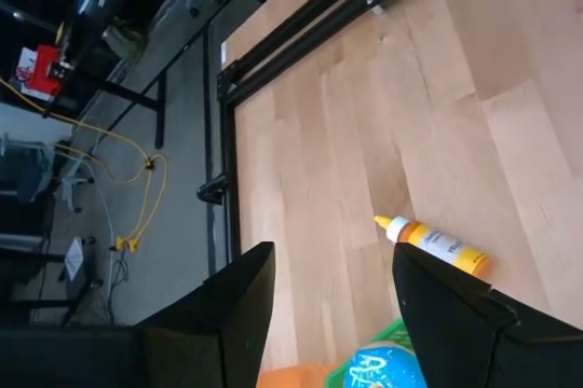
<question>How far apart are the jaw tips and the white cap? Answer in cm. Reply in plain English.</question>
<answer>roughly 25.8 cm</answer>
